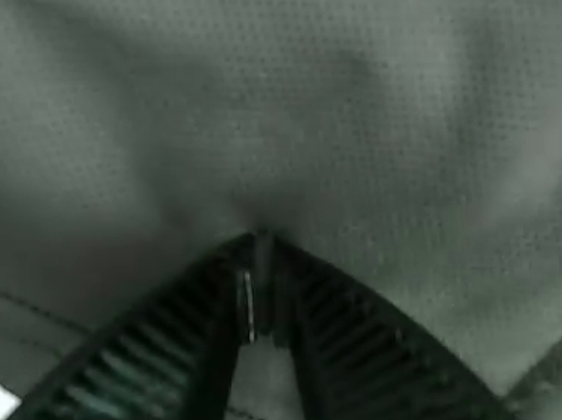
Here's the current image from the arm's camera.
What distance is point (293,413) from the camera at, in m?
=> 0.14 m, roughly.
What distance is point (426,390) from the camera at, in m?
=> 0.09 m, roughly.
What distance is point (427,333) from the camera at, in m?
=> 0.10 m, roughly.
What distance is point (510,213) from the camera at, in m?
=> 0.12 m, roughly.
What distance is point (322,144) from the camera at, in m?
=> 0.12 m, roughly.
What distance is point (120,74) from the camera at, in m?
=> 0.12 m, roughly.
